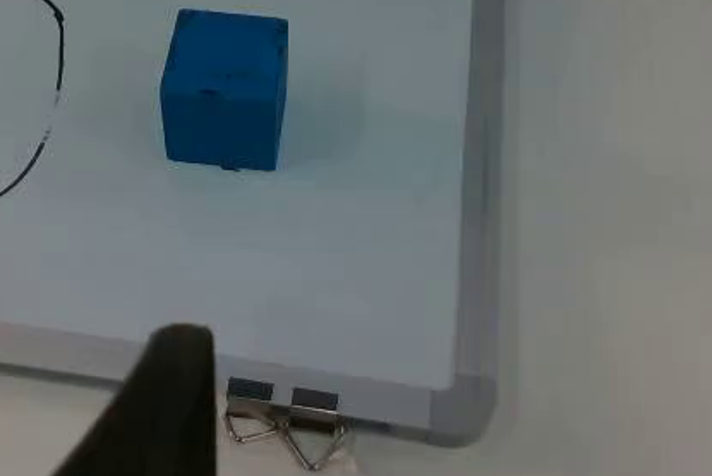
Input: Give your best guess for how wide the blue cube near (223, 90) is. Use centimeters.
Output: 5.2 centimeters
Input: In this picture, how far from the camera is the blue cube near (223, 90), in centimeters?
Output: 43.0 centimeters
